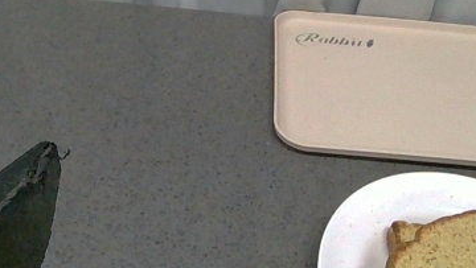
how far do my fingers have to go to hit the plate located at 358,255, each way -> 8.8 cm to the right, 24.4 cm down and 18.3 cm forward, relative to the hand.
